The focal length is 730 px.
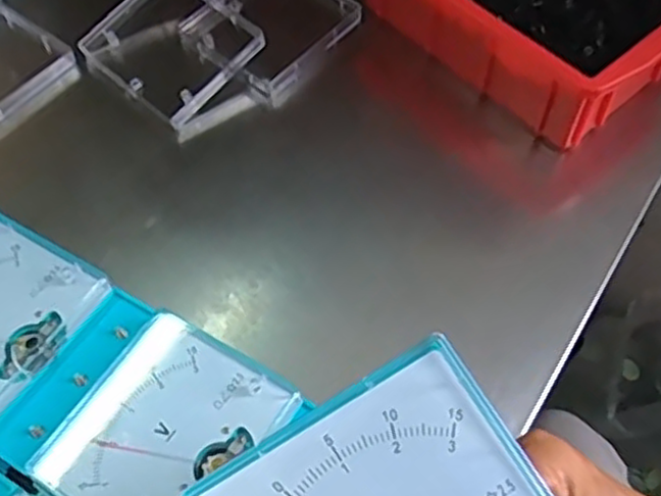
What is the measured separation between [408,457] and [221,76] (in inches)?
12.99

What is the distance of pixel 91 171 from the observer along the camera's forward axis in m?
0.46

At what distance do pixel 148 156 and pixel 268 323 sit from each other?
5.69 inches

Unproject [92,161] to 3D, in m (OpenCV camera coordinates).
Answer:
(-0.147, -0.052, 0.462)

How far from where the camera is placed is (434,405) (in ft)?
0.77

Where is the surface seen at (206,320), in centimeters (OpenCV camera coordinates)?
(-6.7, 4.1, 39.7)

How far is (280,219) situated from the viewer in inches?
17.18

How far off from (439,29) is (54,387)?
31.7 centimetres

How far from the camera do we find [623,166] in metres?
0.46

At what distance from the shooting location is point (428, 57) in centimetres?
50.8

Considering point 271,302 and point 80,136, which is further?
point 80,136

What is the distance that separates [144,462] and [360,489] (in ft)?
0.45

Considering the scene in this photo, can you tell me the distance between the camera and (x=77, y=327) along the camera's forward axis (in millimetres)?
364

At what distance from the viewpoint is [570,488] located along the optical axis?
0.26m

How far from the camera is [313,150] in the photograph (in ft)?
1.53

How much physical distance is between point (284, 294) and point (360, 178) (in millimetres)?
93

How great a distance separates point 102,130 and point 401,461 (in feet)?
1.09

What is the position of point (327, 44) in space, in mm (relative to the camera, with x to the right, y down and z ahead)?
(-2, -136, 514)

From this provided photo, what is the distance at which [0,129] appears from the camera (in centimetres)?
47.7

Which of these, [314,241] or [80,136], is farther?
[80,136]
